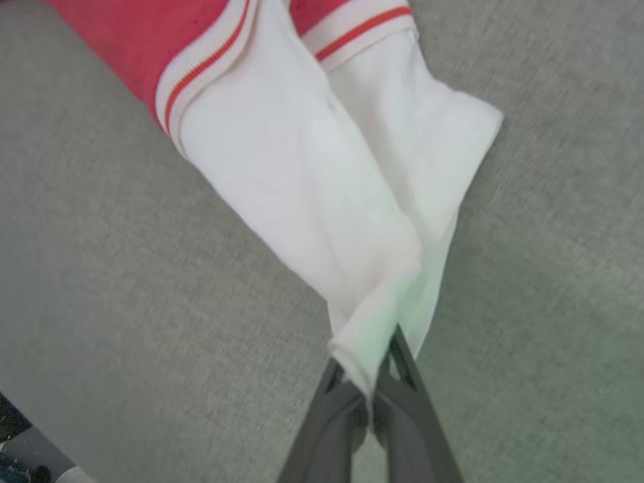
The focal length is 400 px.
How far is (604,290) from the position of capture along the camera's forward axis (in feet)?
0.39

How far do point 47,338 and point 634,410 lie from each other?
0.24 meters

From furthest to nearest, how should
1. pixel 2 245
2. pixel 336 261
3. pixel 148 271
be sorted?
1. pixel 2 245
2. pixel 148 271
3. pixel 336 261

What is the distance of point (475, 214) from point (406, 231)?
0.04 m

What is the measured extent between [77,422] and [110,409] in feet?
0.07

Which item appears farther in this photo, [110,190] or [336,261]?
[110,190]

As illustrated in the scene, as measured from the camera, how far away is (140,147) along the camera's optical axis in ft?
0.59

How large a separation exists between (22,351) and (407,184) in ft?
0.64

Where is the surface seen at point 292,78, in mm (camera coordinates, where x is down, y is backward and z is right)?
(-48, -121, -8)

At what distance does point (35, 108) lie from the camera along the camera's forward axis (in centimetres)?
20.4

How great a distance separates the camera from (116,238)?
0.18 meters

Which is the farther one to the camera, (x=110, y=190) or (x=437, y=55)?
(x=110, y=190)

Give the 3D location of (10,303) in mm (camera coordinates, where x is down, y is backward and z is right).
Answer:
(30, -203, -150)

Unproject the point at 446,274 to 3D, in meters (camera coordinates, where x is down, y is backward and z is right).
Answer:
(0.011, -0.135, 0.043)

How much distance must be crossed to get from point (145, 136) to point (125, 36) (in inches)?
1.60

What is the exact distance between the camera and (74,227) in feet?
0.62

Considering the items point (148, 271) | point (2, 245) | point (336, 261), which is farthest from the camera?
point (2, 245)

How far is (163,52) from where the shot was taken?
13.7cm

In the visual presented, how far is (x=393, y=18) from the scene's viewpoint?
0.13 metres

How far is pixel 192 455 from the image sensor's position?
0.16m

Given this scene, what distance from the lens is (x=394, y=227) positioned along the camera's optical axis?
110mm

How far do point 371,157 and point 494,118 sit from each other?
2.04 inches
